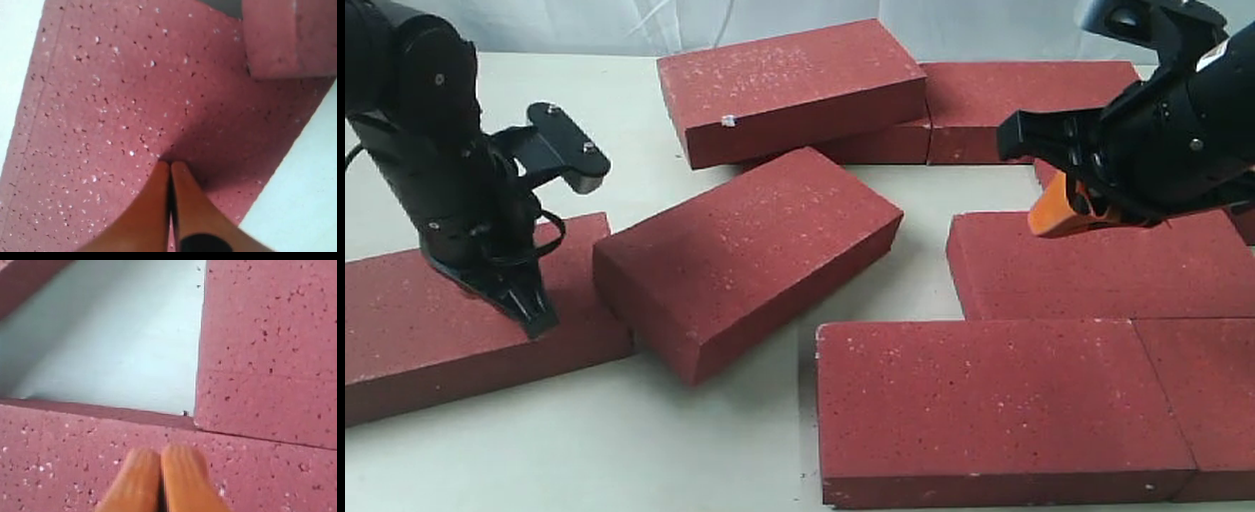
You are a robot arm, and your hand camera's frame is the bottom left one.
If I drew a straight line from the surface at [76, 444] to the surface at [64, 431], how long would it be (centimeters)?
Estimated: 0.9 centimeters.

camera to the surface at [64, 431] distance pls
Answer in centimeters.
Roughly 24.9 centimeters from the viewpoint.

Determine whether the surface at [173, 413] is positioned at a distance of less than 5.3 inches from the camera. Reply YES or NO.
NO.

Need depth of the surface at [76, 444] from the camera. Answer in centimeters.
About 24.7 centimeters.

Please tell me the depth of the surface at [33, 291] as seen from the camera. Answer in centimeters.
Around 29.1 centimeters.

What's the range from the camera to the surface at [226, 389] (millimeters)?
Depth: 223 millimeters.

